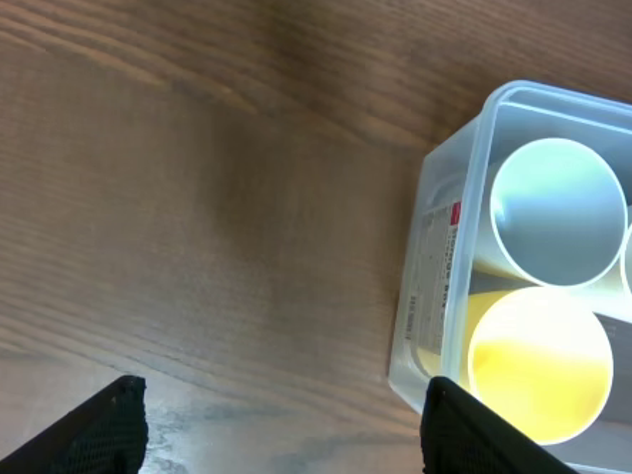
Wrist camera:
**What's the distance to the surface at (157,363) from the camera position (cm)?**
It's roughly 27.8 cm from the lens.

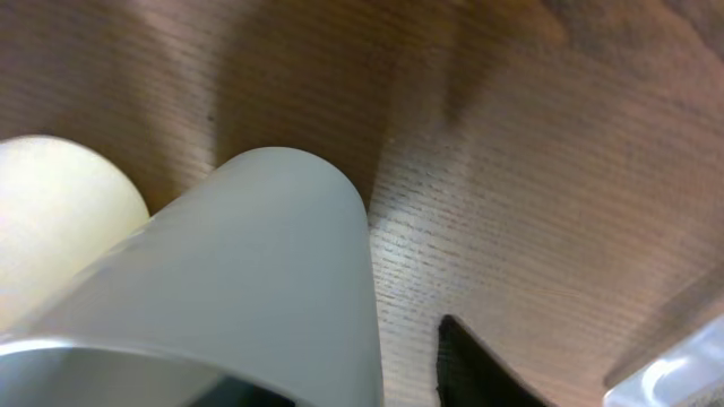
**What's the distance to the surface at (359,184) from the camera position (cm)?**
It's roughly 12.8 cm from the lens.

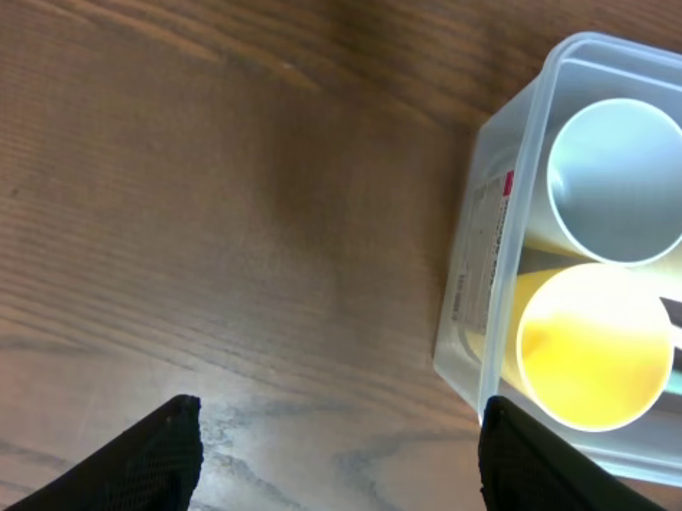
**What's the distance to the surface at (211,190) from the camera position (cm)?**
It's roughly 27.4 cm from the lens.

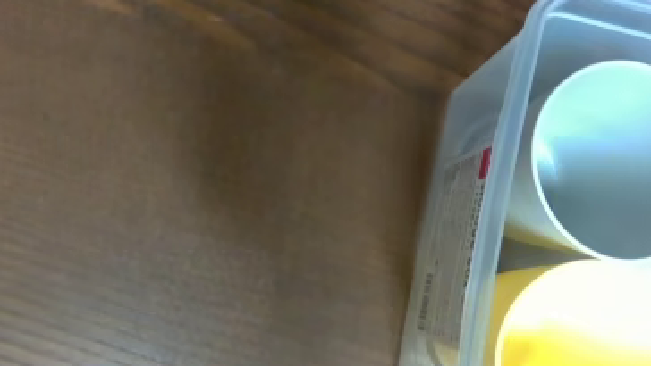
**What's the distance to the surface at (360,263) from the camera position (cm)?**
It's roughly 29.3 cm from the lens.

